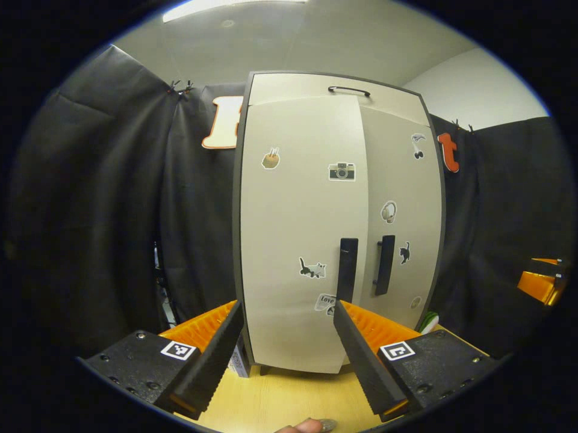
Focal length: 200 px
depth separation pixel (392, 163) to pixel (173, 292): 0.320 meters
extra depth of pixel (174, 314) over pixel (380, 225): 0.324 meters
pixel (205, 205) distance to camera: 0.764 meters
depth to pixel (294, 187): 0.365 meters
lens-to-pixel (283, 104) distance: 0.360 meters
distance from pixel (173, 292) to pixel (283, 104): 0.911 meters
